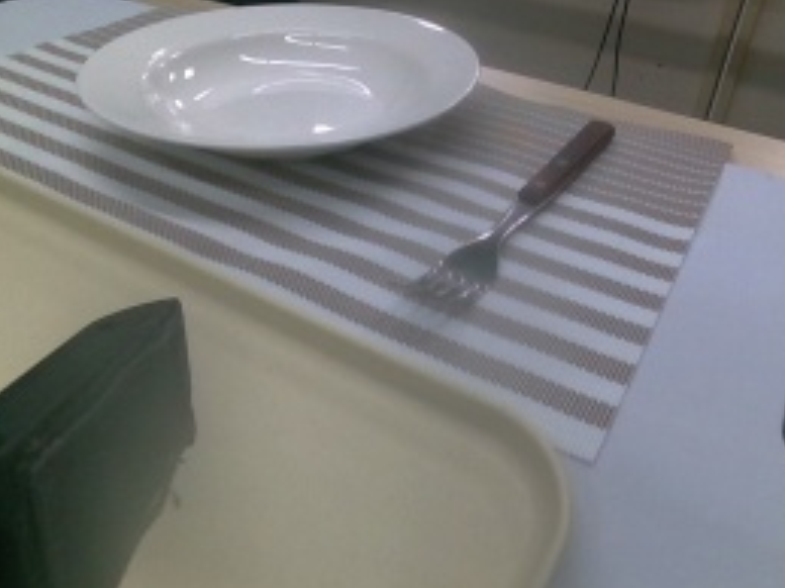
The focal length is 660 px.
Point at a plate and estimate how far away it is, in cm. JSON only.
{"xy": [277, 71], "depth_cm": 41.2}
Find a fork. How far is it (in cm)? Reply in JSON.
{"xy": [516, 216], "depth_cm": 30.2}
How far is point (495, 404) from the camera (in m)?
0.197
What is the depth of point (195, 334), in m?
0.230
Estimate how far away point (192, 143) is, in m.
0.278
